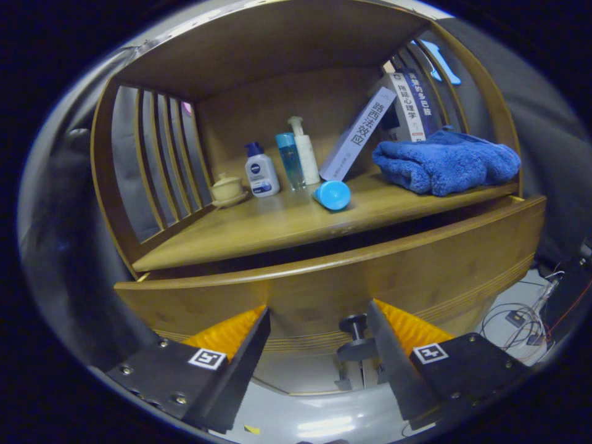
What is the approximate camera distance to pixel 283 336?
14.9 cm

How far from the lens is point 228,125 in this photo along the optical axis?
1.566 feet

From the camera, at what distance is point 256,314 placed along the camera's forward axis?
126 mm

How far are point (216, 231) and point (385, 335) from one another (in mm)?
239

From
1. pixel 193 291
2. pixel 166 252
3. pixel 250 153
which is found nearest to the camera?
pixel 193 291

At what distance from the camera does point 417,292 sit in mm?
131

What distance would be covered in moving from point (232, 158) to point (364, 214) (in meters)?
0.453

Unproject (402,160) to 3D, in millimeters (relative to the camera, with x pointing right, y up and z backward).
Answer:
(132, 92, -218)

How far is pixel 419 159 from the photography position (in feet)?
0.583

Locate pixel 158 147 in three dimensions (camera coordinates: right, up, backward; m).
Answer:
(-0.274, 0.168, -0.302)

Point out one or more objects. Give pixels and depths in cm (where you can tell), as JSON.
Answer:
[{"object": "white book", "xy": [357, 132], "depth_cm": 31.8}, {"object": "countertop", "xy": [288, 222], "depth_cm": 21.6}, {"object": "folded blue towel", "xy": [446, 161], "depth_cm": 15.5}, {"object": "blue round-ended container", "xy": [332, 195], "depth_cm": 20.4}, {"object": "slim clear blue bottle", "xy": [291, 160]}, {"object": "wooden cabinet", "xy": [313, 123], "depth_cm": 47.4}]

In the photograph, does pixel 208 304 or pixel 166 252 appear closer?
pixel 208 304

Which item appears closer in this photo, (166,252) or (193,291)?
(193,291)

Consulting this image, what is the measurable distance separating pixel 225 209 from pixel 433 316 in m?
0.430

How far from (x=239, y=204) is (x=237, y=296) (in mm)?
345

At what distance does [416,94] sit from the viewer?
0.871ft

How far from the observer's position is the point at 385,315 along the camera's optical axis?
0.344 feet

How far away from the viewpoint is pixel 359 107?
1.474 feet
